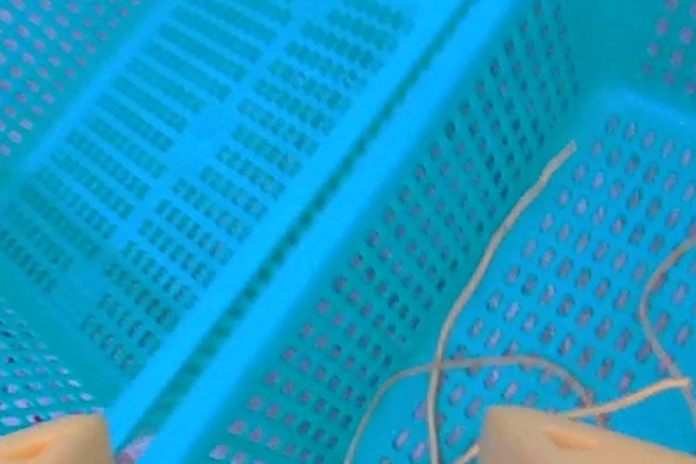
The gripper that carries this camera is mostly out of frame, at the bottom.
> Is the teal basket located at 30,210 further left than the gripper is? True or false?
true
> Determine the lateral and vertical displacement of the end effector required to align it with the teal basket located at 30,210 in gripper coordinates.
It's 0.160m to the left and 0.124m down.
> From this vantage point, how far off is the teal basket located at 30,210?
It's about 0.424m away.
